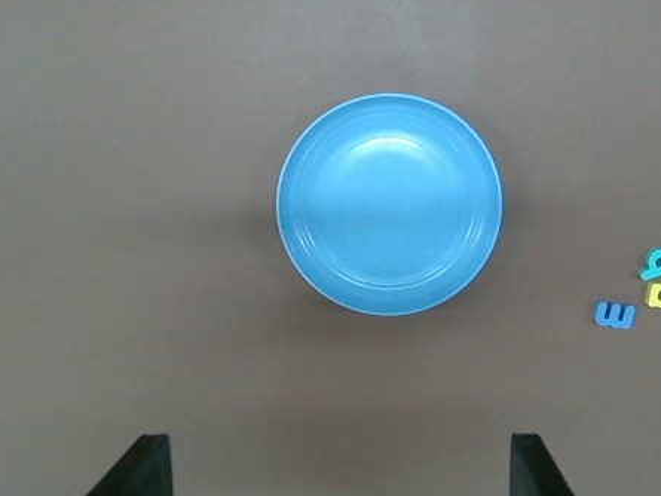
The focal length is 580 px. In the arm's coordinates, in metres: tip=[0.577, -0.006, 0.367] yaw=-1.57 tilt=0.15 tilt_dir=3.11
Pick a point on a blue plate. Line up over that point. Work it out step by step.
Blue plate: at (389, 204)
Spot straight below the gripper: (369, 200)
Error right in the picture: about 0.019 m
Error up in the picture: about -0.004 m
Picture right, in the arm's axes = (cos(yaw), sin(yaw)) = (cos(-1.57), sin(-1.57)) = (0.001, -1.000)
Picture up, in the arm's axes = (-sin(yaw), cos(yaw)) = (1.000, 0.001)
Move = error right * picture right + error up * picture up = 0.019 * (0.001, -1.000) + (-0.004) * (1.000, 0.001) = (-0.004, -0.019) m
New position = tip + move = (0.577, -0.006) + (-0.004, -0.019) = (0.573, -0.025) m
Length of the move = sqrt((-0.004)^2 + (-0.019)^2) = 0.019 m
Lined up to begin with (within 0.02 m)? 0.019 < 0.02, so yes
